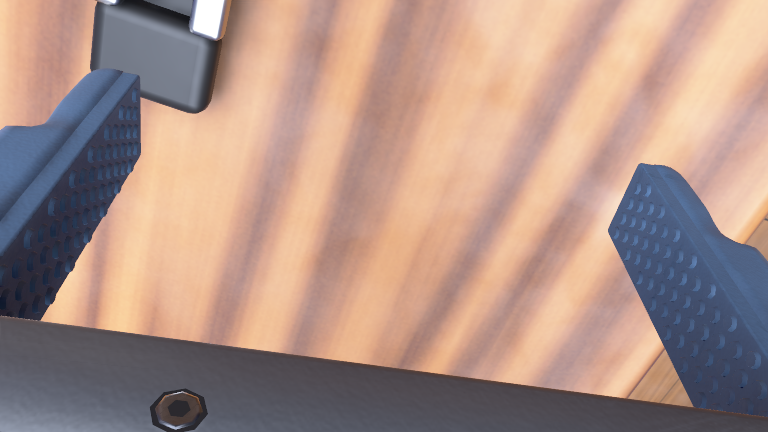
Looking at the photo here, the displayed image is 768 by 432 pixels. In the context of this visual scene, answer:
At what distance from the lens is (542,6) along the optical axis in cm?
23.4

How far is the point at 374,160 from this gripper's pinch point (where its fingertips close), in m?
0.120

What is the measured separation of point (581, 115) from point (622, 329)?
0.355 ft

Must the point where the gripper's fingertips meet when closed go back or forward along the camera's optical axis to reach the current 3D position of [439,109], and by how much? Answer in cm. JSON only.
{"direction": "forward", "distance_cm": 10.5}

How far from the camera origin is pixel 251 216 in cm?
29.2

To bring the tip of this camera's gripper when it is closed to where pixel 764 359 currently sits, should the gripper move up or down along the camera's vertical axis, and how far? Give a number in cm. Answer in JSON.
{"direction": "down", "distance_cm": 3.5}

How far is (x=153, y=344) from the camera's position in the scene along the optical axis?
0.064m

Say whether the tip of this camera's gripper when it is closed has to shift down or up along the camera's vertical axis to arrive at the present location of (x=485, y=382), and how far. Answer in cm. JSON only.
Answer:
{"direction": "down", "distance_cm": 3.0}

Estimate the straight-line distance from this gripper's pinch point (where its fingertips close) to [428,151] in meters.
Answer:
0.117

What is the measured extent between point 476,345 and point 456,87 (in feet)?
0.423

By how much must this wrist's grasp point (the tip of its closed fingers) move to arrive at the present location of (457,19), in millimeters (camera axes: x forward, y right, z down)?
(87, 25, -57)

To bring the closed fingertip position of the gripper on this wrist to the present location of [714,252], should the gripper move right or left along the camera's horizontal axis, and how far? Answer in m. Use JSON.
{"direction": "right", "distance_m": 0.060}

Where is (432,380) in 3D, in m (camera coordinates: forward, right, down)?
(0.067, 0.005, 0.016)

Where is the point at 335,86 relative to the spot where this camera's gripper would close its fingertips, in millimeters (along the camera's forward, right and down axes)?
(104, -20, -37)

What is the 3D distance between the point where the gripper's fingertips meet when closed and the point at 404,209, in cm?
13.1

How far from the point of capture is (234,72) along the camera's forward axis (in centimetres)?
25.8

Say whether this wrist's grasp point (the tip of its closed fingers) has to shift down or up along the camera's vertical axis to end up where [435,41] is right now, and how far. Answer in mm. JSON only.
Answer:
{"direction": "up", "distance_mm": 50}

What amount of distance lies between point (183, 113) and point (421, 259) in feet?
0.385

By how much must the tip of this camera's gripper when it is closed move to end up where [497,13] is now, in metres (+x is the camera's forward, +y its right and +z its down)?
(0.084, 0.038, -0.058)

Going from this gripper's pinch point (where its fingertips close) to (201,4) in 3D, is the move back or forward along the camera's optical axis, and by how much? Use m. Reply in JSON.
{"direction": "forward", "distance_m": 0.073}
